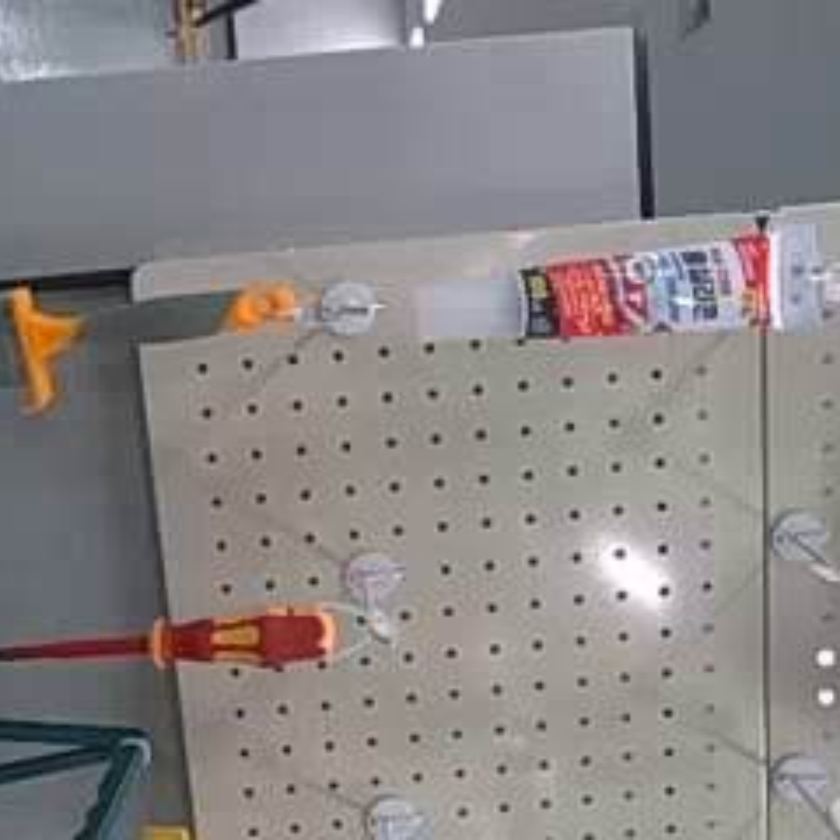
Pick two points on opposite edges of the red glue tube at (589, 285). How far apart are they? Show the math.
Real span: about 21.1 cm
Edge pixels: (418, 294), (823, 275)
Span in the image = sqrt((823 - 418)^2 + (294 - 275)^2) = 405 px
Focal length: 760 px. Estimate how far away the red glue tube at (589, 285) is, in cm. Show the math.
Distance from the camera = focal length * real span / span in the image = 760 * 21.1 / 405 = 39.6 cm
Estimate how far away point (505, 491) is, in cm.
49.3
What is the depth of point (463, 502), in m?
0.493
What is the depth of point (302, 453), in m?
0.489
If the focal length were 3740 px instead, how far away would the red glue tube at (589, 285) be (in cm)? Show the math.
Distance from the camera = focal length * real span / span in the image = 3740 * 21.1 / 405 = 194.8 cm
